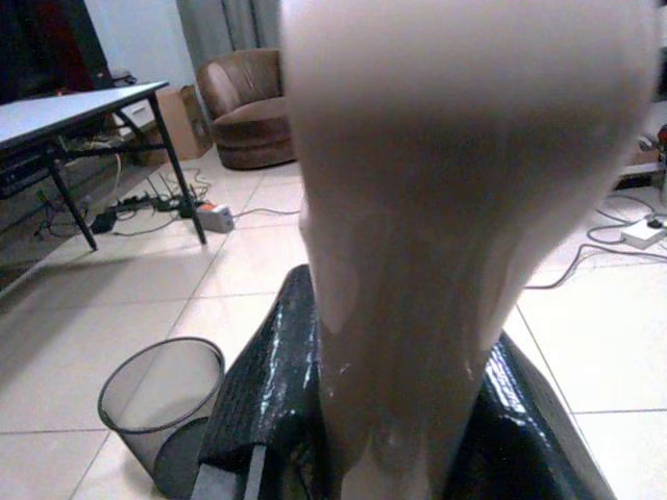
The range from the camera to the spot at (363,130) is 2 in.
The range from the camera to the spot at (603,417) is 33 in.
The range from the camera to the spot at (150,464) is 31 in.
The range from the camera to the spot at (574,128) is 2 in.
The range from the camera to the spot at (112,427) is 30 in.
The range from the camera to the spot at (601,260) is 48 in.
